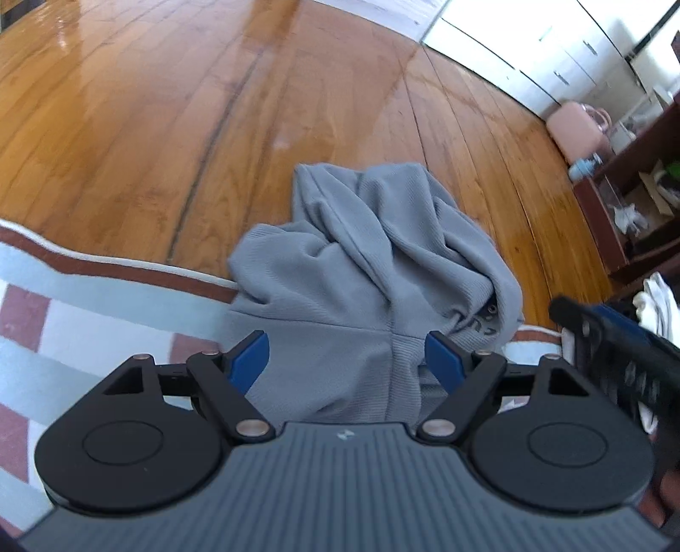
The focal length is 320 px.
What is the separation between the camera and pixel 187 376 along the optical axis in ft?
0.288

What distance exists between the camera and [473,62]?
0.889m

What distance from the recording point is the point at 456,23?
76.0cm

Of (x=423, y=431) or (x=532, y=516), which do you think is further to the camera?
(x=423, y=431)

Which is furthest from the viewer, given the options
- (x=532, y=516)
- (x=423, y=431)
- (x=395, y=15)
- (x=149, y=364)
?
(x=395, y=15)

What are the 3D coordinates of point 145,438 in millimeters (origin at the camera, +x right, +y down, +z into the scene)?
(-41, 35, 52)

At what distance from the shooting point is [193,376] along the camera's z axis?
3.32 inches

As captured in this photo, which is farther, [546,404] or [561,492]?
[546,404]

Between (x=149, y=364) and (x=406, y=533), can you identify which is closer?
(x=406, y=533)

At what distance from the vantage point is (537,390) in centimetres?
7.2

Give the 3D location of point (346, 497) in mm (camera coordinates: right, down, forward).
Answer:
(1, 38, 44)

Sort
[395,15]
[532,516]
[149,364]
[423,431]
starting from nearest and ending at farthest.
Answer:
[532,516]
[423,431]
[149,364]
[395,15]

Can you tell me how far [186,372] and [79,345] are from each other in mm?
233

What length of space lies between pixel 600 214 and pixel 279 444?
111.8 cm

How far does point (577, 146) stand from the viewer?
889mm

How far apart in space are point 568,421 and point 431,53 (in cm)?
119.1

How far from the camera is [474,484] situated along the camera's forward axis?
45 mm

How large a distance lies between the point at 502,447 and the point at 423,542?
28 mm

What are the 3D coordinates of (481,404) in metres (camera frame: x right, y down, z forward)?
(0.037, 0.033, 0.071)

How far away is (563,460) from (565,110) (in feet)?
4.804

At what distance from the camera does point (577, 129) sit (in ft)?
2.890

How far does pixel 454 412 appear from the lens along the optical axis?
67 mm

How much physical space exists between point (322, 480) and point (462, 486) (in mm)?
25
